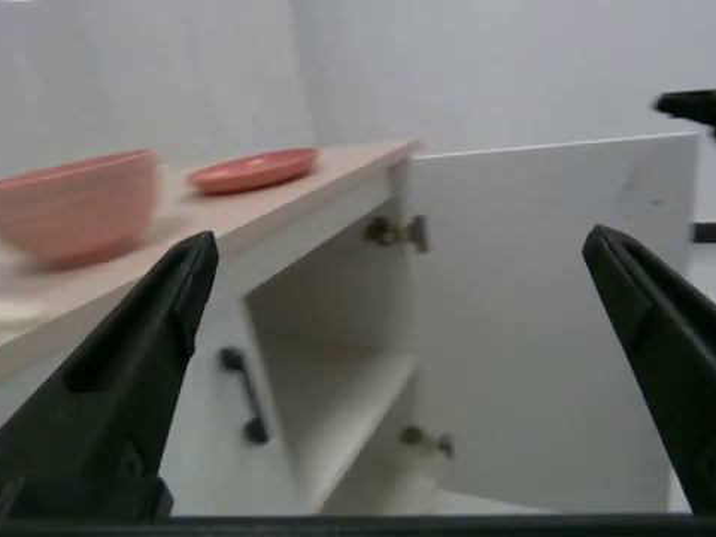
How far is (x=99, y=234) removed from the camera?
397 mm

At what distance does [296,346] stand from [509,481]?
0.461 m

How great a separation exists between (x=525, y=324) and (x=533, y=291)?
0.057 m

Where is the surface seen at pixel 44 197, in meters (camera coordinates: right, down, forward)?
(-0.229, -0.052, 0.361)

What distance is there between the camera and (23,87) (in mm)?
868

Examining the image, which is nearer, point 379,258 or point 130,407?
point 130,407

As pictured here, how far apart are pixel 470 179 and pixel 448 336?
0.259 meters

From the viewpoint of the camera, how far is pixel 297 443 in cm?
72.7

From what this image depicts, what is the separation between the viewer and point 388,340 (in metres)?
0.845

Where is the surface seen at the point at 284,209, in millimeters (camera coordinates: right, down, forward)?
(-77, -61, 513)

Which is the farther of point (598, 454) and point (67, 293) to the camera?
point (598, 454)

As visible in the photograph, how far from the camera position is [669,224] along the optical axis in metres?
0.627

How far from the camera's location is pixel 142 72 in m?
1.061

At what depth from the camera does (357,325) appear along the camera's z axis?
857 mm

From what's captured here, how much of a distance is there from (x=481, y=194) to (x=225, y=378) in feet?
1.459

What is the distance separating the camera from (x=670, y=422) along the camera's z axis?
9.3cm

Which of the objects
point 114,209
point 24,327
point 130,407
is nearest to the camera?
point 130,407

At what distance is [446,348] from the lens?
81.2cm

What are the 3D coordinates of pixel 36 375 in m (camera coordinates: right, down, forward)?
(-0.200, 0.067, 0.306)

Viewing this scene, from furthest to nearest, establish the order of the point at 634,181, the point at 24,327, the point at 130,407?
the point at 634,181 > the point at 24,327 > the point at 130,407

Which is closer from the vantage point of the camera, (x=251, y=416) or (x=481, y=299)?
(x=251, y=416)

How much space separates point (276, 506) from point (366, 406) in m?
0.298

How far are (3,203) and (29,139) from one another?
63.2cm
